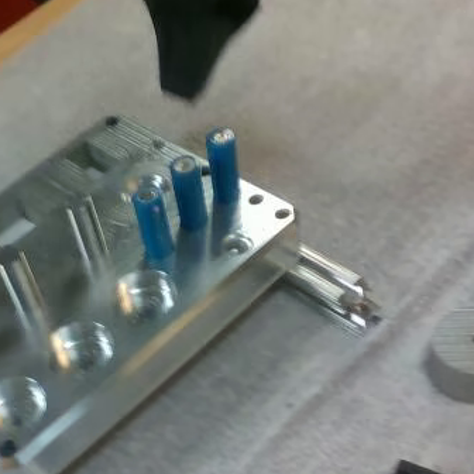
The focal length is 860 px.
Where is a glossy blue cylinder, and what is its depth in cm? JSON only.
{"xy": [148, 201], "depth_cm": 49.7}
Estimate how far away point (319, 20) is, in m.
0.754
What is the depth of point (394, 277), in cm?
55.9
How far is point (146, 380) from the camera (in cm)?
50.3
